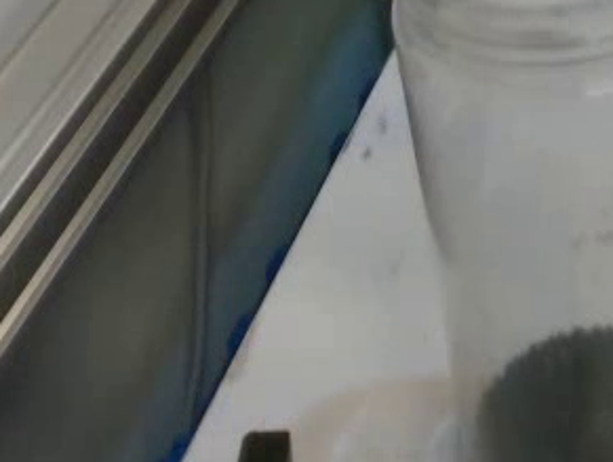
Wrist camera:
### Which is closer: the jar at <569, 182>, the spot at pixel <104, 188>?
The jar at <569, 182>, I think.

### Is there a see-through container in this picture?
Yes, on the right.

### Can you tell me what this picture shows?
A clear jar stands at the right on a white surface with a slanted edge, with a dark rounded shape at its lower part and metallic rails over a dark grayish panel on the left.

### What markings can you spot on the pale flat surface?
It has a few small dark smudges near its upper part.

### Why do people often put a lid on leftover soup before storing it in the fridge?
A lid helps keep the soup fresh and stops it from spilling or picking up other smells.

